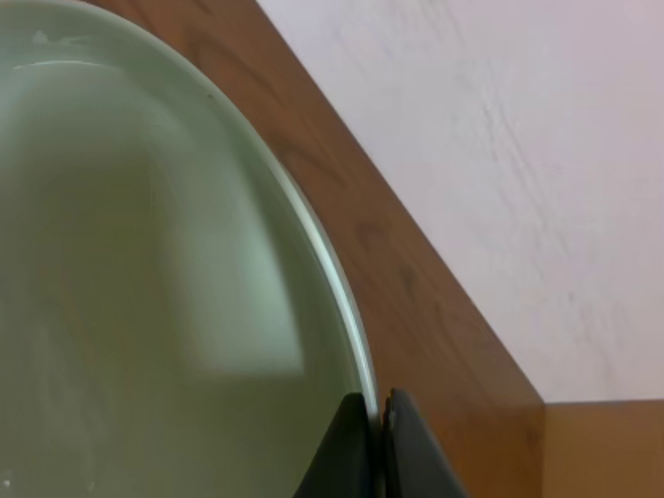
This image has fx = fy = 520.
Which is farther out, the spot at 628,287 or the spot at 556,433?
My answer is the spot at 556,433.

Please report the distance between the lens and the spot at 412,389.
Looks like 55.7 centimeters.

quick q: the spot at 509,13 under 20 centimeters from the cam? Answer yes or no.
No

How much distance separates the camera from the spot at 448,389?
About 61.9 centimeters.

Please give distance of the spot at 596,335 from the spot at 509,13.
roughly 48.7 centimeters

